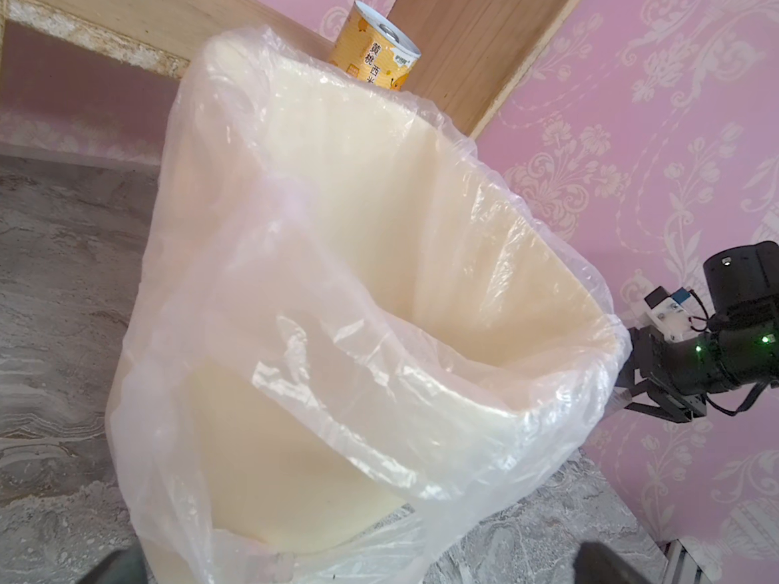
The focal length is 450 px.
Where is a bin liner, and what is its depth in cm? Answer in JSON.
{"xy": [375, 348], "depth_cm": 12.1}
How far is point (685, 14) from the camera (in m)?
0.65
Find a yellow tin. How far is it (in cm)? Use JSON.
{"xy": [375, 51], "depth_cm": 39.4}
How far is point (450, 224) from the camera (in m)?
0.31
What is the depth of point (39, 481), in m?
0.29
